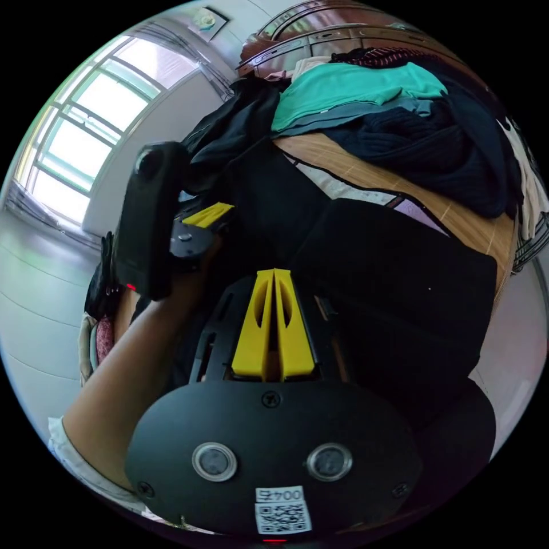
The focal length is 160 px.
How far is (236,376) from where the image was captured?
0.06m

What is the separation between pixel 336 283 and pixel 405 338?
0.271 feet

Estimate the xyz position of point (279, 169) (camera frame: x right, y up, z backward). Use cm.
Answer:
(0.7, 18.2, -23.1)

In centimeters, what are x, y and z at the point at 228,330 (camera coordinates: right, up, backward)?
(-2.3, -2.5, -7.4)

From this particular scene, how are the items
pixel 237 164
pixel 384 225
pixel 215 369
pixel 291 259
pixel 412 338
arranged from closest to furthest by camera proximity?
pixel 215 369 → pixel 412 338 → pixel 384 225 → pixel 291 259 → pixel 237 164

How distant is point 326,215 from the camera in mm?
179

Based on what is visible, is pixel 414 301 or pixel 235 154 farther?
pixel 235 154

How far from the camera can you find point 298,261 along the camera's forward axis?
0.18 meters

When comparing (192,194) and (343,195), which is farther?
(192,194)

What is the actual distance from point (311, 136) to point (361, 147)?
152 millimetres

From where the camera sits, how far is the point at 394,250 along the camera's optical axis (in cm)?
12.6

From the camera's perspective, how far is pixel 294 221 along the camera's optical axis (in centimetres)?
19.8

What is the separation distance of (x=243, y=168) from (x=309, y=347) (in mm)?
314

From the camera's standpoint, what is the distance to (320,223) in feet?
0.59

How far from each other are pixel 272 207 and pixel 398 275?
0.18 meters

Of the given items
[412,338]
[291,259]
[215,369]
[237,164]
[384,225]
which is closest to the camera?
[215,369]

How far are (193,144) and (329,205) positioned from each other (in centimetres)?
53.4

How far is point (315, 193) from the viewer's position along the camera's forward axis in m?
0.20

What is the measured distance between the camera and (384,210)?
13.9cm

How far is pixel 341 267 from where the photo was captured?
152mm

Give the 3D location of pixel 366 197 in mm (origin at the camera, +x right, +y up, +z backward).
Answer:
(117, 104, -171)

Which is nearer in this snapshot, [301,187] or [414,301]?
[414,301]

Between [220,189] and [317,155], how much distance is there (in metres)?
0.20
